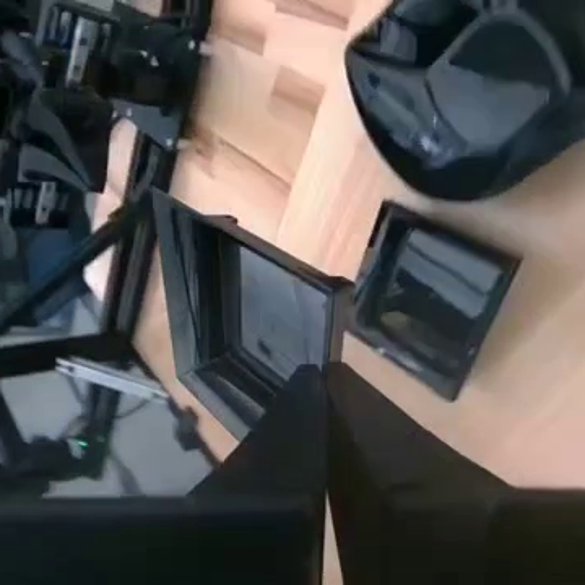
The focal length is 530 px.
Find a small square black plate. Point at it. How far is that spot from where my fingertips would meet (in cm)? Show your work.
Where the fingertips would meet: at (323, 385), depth ≈ 10.9 cm
Small square black plate: at (433, 283), depth ≈ 21.4 cm
Forward = object depth - fingertip depth = 21.4 - 10.9 = 10.5 cm
Right of the fingertips ≈ 5.5 cm
Down from the fingertips ≈ -2.4 cm
Distance = sqrt(forward^2 + right^2 + down^2) = sqrt(10.5^2 + 5.5^2 + (-2.4)^2) = 12.1 cm
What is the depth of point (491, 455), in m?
0.214
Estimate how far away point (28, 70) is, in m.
0.376
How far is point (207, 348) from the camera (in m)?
0.153
